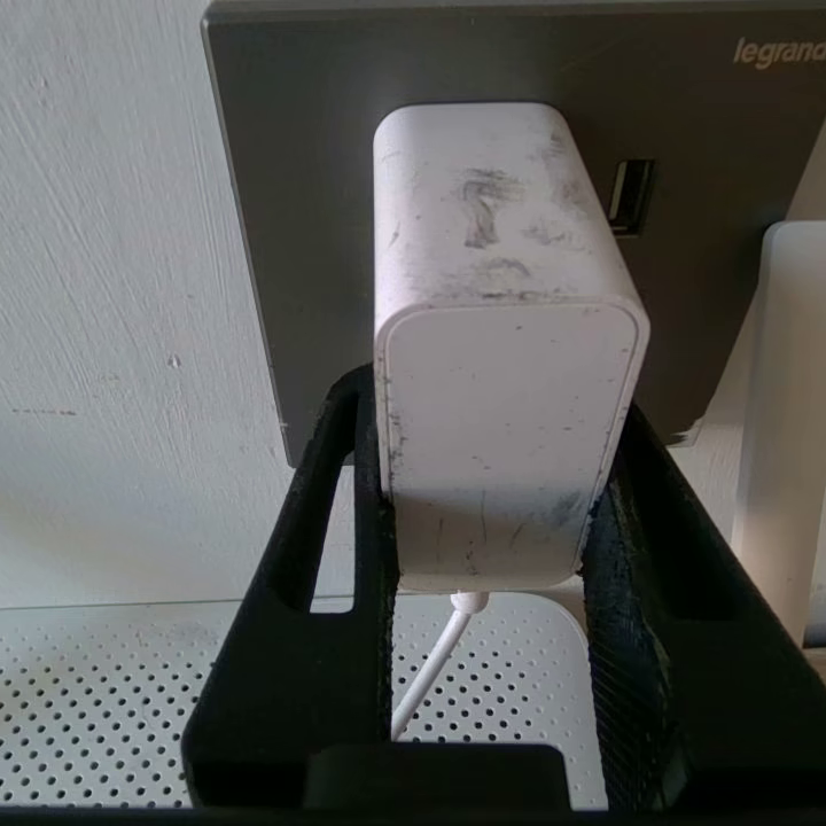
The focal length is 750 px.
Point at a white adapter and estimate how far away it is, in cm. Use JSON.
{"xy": [512, 319], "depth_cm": 8.3}
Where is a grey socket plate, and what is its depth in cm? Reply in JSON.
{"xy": [318, 64], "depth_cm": 10.4}
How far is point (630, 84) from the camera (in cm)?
10.7
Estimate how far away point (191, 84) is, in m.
0.114
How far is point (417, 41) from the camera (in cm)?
10.2
